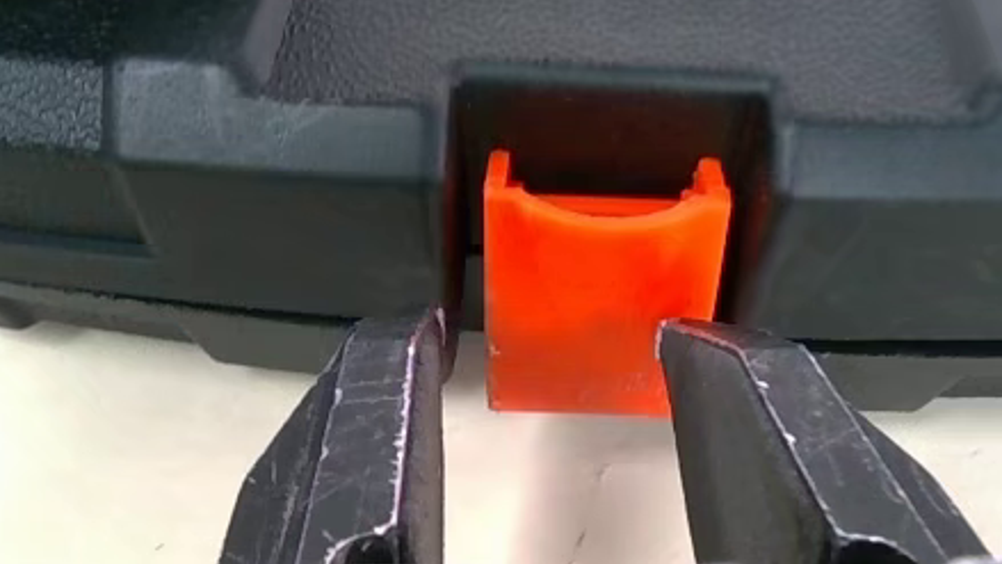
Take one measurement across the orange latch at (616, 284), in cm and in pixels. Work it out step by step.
True span: about 2.7 cm
Edges: (486, 280), (716, 288)
Apparent span = sqrt((716 - 486)^2 + (288 - 280)^2) = 230 px
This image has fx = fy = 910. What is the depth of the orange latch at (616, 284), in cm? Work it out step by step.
Depth = focal length * true span / apparent span = 910 * 2.7 / 230 = 10.7 cm
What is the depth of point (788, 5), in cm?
10.8
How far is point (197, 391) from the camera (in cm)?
15.1
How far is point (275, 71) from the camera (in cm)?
10.3
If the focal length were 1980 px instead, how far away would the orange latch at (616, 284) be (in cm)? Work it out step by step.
Depth = focal length * true span / apparent span = 1980 * 2.7 / 230 = 23.2 cm
